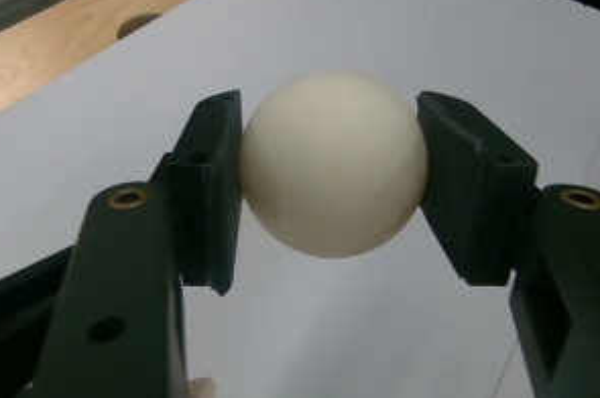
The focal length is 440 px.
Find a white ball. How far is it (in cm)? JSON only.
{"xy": [332, 141], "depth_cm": 9.7}
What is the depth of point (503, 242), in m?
0.086
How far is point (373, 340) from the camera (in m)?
0.196
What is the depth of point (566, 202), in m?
0.076
